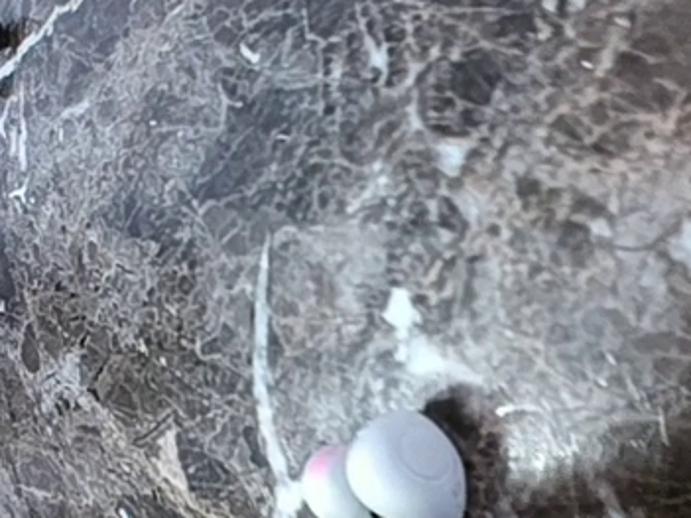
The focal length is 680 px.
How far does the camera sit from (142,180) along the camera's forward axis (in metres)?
0.15

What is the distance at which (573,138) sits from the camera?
0.269 feet

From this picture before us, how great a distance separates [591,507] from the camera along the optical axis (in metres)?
0.08

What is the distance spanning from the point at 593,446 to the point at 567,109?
0.04 meters

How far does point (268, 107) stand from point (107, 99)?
6.3cm

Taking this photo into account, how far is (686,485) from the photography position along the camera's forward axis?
0.241 ft

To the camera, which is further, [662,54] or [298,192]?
[298,192]

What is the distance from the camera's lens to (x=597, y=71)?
0.08m

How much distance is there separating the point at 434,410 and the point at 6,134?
0.18 metres

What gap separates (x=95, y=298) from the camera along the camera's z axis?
0.17 meters

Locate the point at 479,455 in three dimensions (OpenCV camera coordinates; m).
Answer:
(0.019, 0.029, 0.094)

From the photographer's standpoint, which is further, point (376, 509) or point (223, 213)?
point (223, 213)

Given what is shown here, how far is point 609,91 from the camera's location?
78mm

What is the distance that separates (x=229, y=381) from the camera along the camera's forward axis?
0.13m

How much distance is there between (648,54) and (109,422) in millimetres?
154

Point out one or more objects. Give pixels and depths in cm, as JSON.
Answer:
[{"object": "loose white earbud", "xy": [392, 481], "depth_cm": 8.9}]

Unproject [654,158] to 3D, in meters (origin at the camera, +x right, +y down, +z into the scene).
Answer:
(0.037, -0.012, 0.075)

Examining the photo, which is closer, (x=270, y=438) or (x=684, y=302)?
(x=684, y=302)
